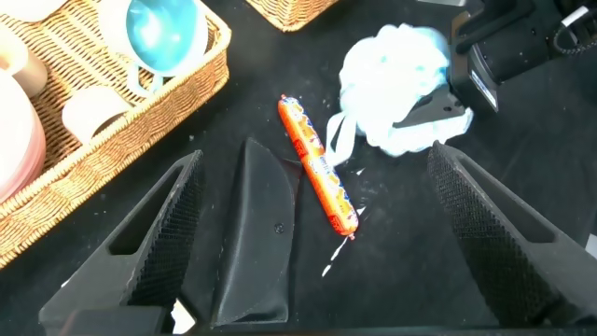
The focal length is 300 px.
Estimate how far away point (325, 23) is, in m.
0.417
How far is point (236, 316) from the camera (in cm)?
24.8
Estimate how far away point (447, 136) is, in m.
0.288
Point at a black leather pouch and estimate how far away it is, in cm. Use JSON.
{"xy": [252, 286], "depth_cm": 25.8}
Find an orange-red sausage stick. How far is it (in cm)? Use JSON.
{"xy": [332, 195], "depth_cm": 30.6}
